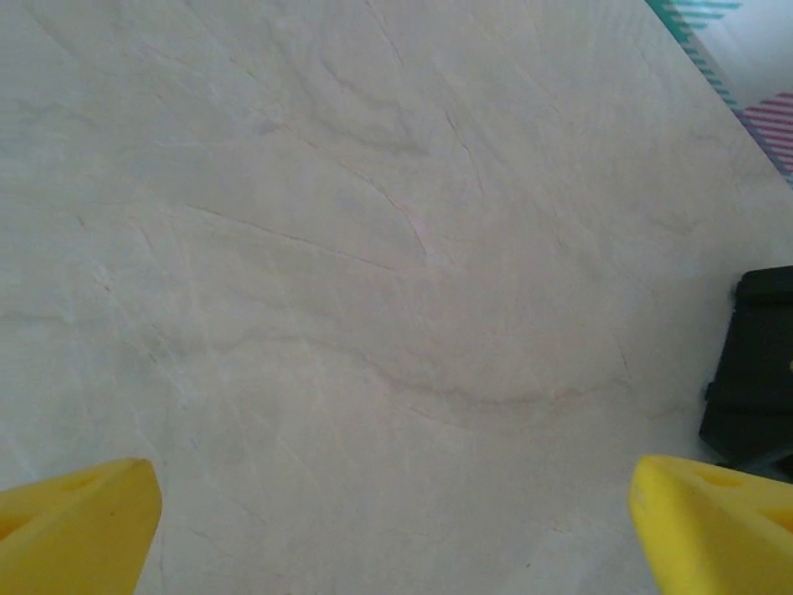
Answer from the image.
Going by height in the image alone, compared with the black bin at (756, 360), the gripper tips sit lower.
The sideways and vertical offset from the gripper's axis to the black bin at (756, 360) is 26 cm to the right and 12 cm down.
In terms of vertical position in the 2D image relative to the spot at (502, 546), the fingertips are further up.
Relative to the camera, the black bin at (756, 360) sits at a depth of 34 cm.
